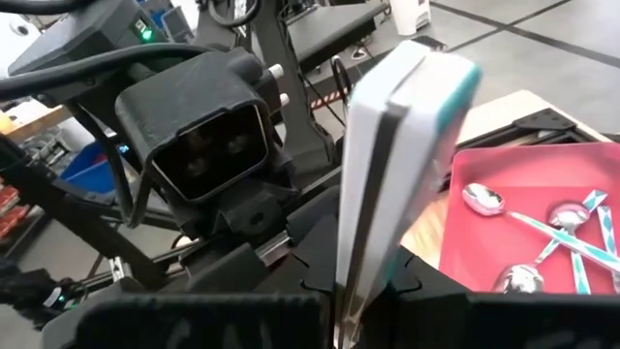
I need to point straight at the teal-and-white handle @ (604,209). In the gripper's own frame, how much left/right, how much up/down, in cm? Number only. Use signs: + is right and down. 33.4, 11.1
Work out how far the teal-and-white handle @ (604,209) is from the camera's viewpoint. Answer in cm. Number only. 36.9
